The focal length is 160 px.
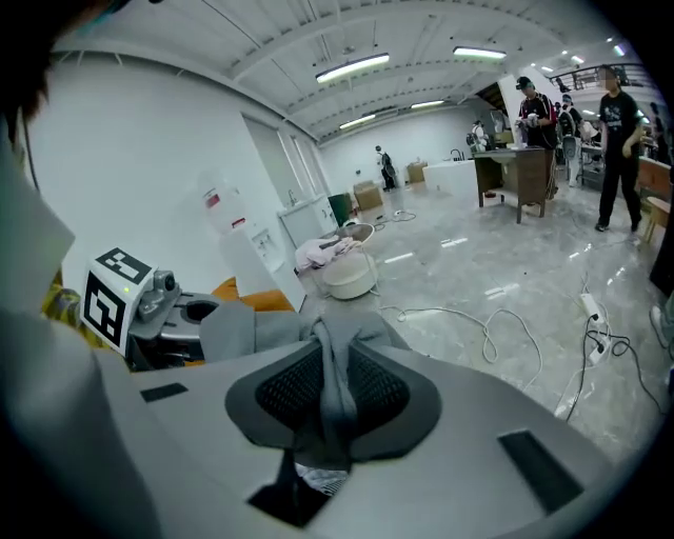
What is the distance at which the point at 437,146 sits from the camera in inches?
157.45

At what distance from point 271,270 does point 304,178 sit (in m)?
3.110

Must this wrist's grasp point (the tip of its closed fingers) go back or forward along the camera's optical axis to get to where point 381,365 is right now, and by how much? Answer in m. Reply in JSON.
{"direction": "back", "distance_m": 0.033}

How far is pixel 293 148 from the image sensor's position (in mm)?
3159

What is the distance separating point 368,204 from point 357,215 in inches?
20.41

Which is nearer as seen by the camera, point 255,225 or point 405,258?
point 255,225

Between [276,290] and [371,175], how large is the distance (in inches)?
216.02

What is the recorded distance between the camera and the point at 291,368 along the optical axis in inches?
2.88

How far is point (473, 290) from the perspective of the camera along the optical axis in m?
0.813

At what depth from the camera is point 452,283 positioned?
3.056 feet

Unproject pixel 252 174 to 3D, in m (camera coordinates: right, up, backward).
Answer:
(-1.003, 1.041, -1.562)

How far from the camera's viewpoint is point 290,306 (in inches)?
25.56

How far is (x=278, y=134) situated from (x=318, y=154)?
7.221ft

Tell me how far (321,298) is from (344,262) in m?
0.383

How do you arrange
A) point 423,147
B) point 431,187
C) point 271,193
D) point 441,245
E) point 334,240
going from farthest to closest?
point 423,147
point 431,187
point 271,193
point 441,245
point 334,240

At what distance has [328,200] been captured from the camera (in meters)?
2.556

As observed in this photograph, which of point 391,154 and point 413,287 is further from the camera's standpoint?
point 391,154

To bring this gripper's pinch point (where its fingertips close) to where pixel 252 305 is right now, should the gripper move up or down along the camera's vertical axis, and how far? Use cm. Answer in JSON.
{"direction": "down", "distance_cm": 11.9}

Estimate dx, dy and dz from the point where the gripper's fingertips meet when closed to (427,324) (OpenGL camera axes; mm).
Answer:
(490, -280, -670)

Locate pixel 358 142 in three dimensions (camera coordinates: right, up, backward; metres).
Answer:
(0.645, 4.014, -4.482)

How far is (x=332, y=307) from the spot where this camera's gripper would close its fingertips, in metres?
1.134

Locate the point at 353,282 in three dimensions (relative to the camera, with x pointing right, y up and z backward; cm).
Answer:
(9.9, -12.9, -109.3)

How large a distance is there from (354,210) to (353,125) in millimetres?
3230

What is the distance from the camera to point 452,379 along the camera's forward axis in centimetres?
5.1

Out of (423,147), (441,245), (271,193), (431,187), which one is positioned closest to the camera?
(441,245)

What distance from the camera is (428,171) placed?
10.076 feet

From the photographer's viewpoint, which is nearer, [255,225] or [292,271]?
[255,225]
